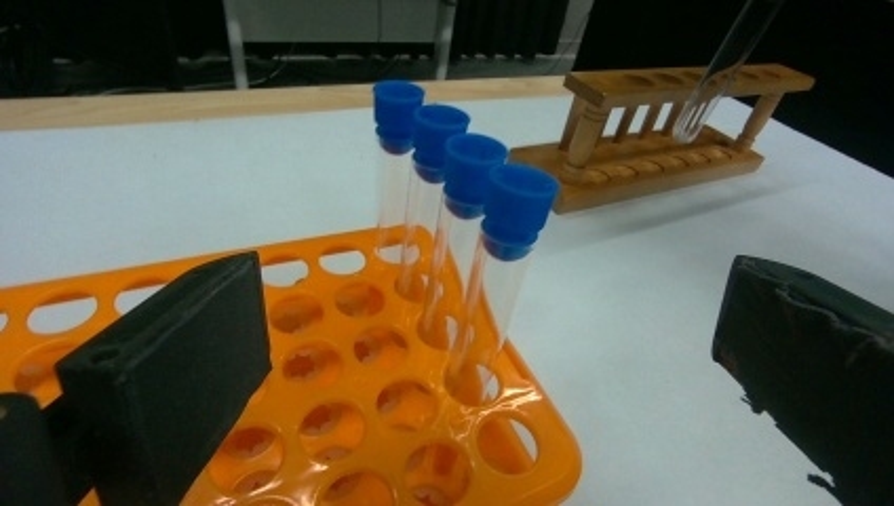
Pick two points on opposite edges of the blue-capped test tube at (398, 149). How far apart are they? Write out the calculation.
True size ≈ 6.9 cm
Endpoints: (398, 81), (398, 262)
Size in pixels = 262 − 81 = 181 px
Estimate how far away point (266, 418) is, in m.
0.128
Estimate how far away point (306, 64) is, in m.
2.038
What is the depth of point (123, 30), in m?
1.397
